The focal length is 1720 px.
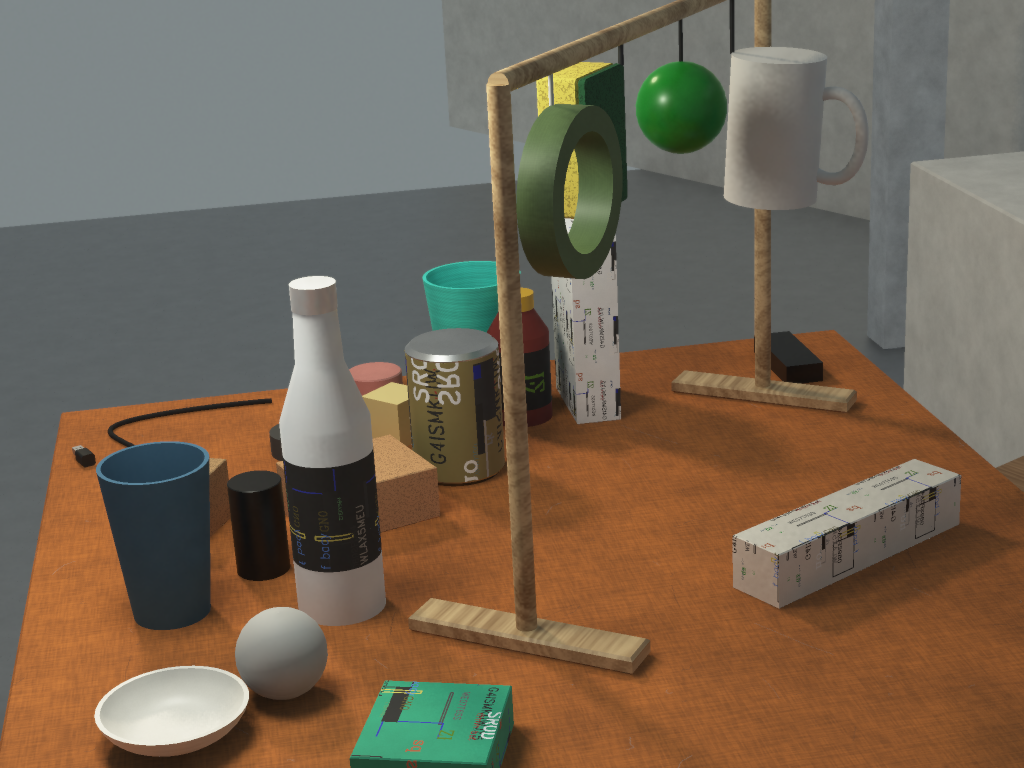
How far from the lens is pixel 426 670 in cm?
109.1

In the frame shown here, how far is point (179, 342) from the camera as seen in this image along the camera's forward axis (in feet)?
14.69

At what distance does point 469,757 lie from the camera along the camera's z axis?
3.095 ft

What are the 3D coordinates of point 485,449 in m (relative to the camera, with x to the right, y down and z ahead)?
(-0.021, 0.052, 1.356)

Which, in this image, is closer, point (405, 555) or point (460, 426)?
point (405, 555)

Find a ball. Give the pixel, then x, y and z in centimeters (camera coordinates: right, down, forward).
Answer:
(681, 107), at (12.1, -19.7, 122.4)

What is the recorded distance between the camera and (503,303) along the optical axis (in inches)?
40.63

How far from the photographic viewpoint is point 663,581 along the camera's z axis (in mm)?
1190

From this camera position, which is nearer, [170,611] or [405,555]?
[170,611]

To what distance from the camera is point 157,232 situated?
555.6 centimetres

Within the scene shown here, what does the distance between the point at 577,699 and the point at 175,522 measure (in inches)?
11.44

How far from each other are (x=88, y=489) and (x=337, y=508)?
13.95 inches

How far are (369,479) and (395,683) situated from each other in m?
0.16

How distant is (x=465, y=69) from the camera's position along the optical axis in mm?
6733

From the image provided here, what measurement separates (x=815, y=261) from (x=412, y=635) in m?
3.89

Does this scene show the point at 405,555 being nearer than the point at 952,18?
Yes

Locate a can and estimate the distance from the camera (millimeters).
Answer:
[456,404], 1335 millimeters

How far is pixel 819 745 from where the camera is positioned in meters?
0.99

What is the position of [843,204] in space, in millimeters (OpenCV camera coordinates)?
(1028, -557, 5335)
